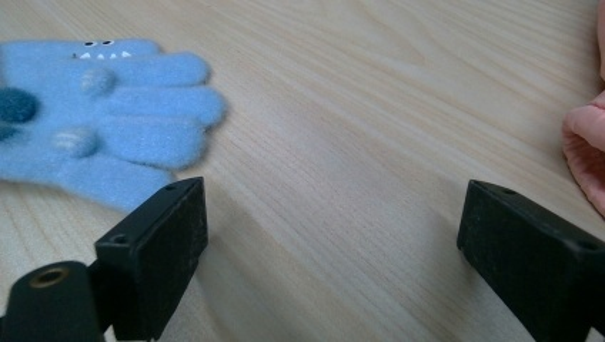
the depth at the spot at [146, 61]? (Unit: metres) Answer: 0.131
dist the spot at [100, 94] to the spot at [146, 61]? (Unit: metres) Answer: 0.024
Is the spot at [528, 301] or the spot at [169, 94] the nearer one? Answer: spot at [528, 301]
